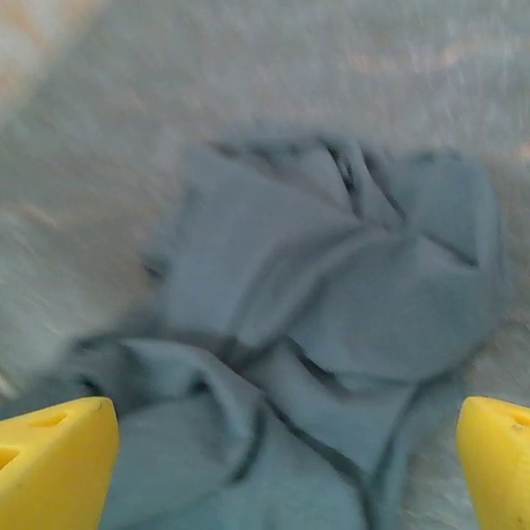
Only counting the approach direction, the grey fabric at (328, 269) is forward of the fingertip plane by 156 millimetres.
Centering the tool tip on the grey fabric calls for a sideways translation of 24 millimetres right.
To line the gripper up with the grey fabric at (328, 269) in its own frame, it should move 24 millimetres right and 50 millimetres down.
